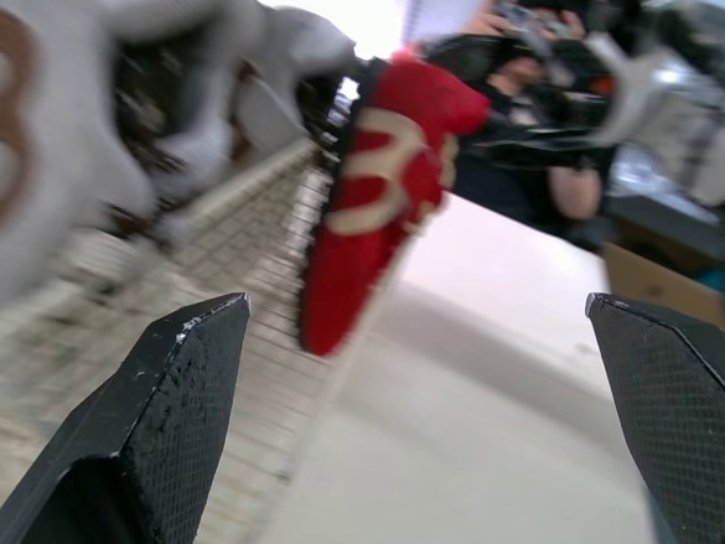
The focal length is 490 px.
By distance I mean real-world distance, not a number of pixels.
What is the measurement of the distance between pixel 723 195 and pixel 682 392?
0.906ft

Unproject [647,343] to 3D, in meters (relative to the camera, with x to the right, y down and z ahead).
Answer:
(0.048, 0.012, 0.081)

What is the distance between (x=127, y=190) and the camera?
0.414 feet

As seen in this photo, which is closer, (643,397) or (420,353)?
(643,397)

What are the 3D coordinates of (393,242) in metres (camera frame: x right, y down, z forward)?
(0.016, -0.015, 0.248)

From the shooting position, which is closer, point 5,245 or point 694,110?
point 5,245

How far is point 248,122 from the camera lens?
0.745 ft

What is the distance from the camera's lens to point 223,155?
0.145m

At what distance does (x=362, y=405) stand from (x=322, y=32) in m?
0.207

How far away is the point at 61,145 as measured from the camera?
12.0cm

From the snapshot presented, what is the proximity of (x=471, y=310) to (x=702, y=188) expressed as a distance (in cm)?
20.1

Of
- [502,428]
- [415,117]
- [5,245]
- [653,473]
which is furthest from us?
[502,428]

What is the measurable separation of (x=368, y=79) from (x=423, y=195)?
6.1 centimetres

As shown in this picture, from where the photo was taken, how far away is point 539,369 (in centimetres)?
38.9

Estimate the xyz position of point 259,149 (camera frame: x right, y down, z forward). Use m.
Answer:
(-0.048, -0.058, 0.231)

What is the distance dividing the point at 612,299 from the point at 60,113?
0.439ft

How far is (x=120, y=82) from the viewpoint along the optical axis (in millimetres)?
125

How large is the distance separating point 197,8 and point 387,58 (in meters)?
0.124

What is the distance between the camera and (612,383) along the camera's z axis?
93 mm

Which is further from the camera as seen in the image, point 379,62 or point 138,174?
point 379,62

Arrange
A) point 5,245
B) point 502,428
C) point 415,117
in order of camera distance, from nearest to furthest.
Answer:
point 5,245, point 415,117, point 502,428

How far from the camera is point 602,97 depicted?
27.1cm

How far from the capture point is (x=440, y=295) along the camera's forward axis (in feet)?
1.429
